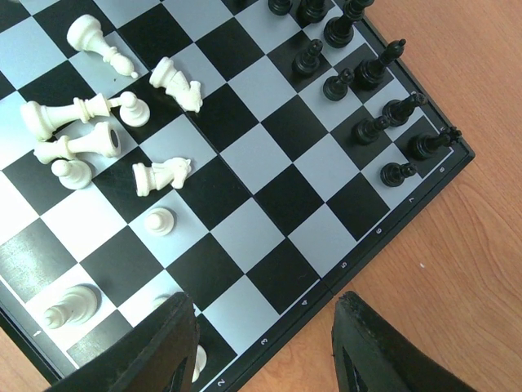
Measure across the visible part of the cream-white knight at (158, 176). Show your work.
Actual size ≈ 3.0 cm
Endpoints: (135, 180), (190, 171)
Apparent size = √((190 - 135)² + (180 - 171)²) = 56 px
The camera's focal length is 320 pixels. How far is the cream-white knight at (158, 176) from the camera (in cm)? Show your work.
Depth = focal length · actual size / apparent size = 320 · 3.0 / 56 = 17.1 cm
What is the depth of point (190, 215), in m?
0.18
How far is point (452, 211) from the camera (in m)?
0.23
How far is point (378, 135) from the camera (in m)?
0.20
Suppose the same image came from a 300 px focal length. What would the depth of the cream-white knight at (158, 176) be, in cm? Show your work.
Depth = focal length · actual size / apparent size = 300 · 3.0 / 56 = 16.1 cm
